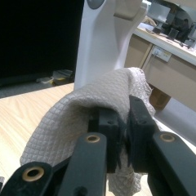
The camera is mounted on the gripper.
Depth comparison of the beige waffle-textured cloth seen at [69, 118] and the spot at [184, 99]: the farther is the spot at [184, 99].
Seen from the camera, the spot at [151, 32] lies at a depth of 1.7 m.
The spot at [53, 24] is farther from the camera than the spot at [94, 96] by 1.3 m.
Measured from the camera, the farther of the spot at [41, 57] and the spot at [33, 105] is the spot at [41, 57].
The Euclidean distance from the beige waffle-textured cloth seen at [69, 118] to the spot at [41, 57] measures 1.5 m.
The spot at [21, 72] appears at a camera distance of 1.4 m.
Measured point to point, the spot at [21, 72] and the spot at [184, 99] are 1.4 m apart.
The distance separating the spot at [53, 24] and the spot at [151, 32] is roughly 0.9 m.
